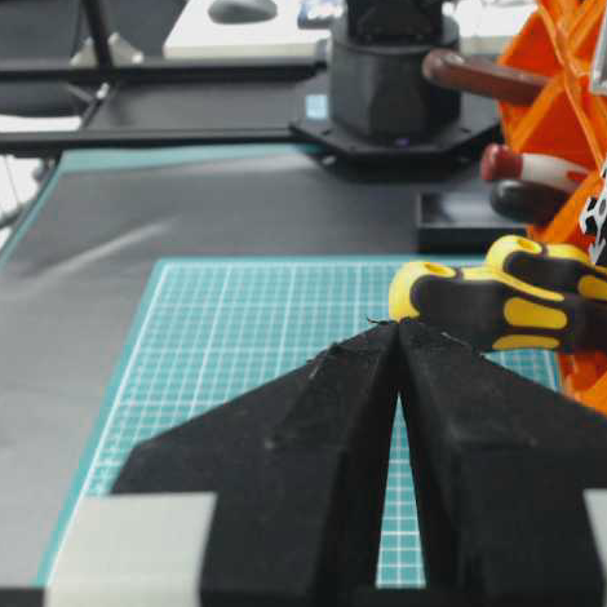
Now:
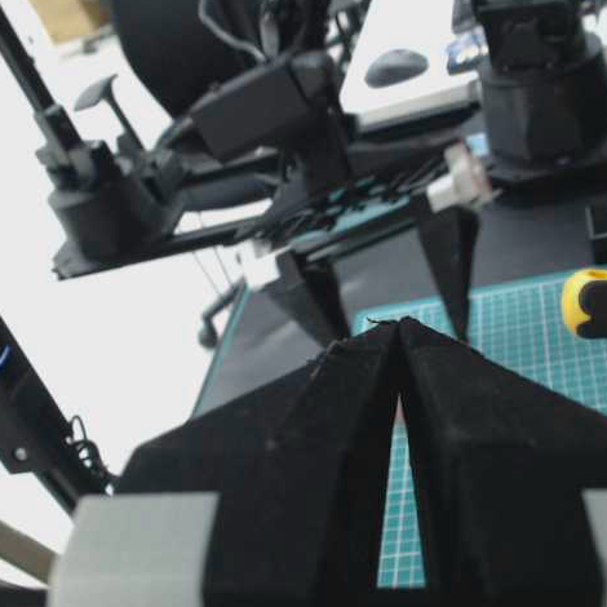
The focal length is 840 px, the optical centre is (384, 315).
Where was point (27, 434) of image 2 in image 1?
out of view
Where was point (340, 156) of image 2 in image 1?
[166, 78]
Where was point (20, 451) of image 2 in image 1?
out of view
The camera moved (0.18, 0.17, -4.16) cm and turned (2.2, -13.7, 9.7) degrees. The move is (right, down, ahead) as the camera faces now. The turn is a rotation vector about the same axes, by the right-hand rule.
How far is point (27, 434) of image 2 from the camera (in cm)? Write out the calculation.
In image 1: out of view, so can't triangulate
Depth by eye ≈ 48.8 cm
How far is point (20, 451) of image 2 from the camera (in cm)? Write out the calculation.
In image 1: out of view, so can't triangulate
Depth by eye ≈ 49.6 cm
